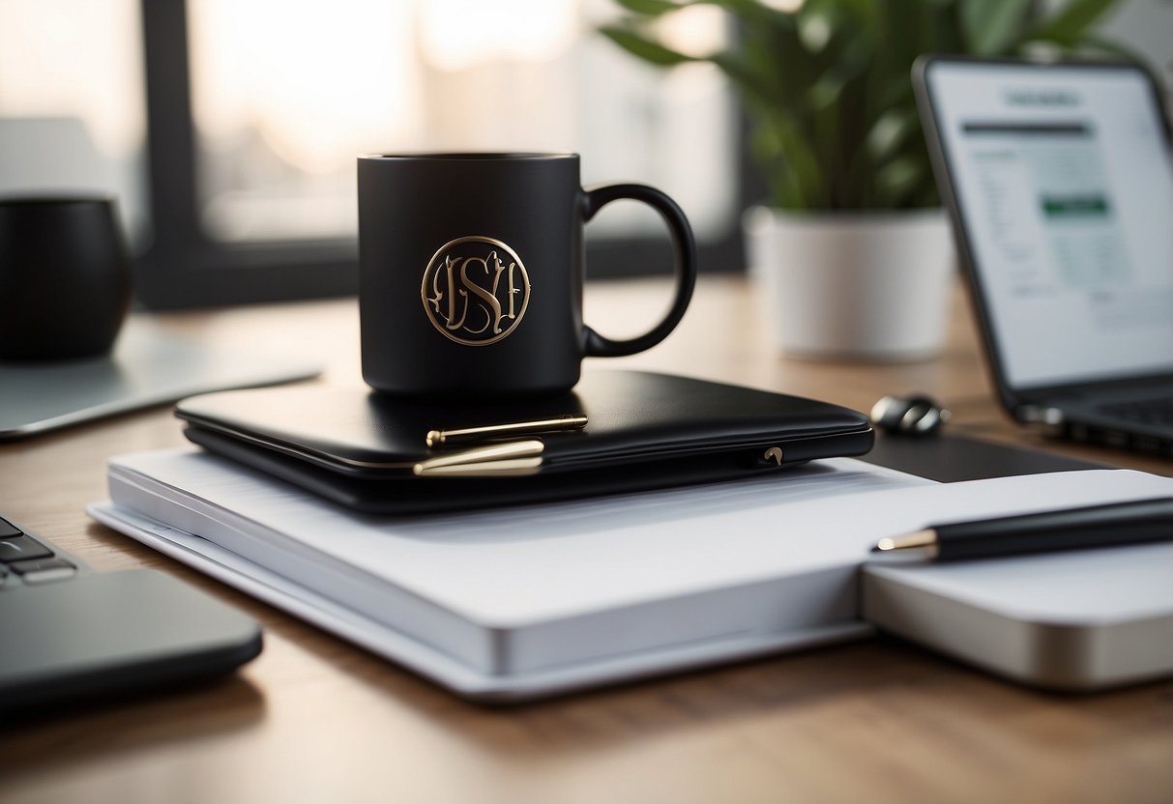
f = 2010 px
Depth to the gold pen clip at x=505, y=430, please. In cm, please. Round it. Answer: 67
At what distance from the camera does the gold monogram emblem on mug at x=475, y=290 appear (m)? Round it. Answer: 0.71
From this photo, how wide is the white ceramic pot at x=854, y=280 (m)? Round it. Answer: 0.12
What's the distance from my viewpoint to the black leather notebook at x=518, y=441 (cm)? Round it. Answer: 66
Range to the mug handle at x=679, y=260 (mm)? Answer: 782
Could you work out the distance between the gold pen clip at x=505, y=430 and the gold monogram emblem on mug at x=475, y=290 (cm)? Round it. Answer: 7
